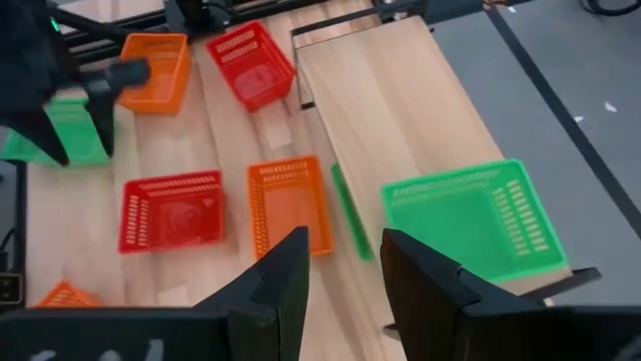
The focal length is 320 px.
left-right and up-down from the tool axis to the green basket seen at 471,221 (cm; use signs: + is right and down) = [17, 12]
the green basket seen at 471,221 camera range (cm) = 39
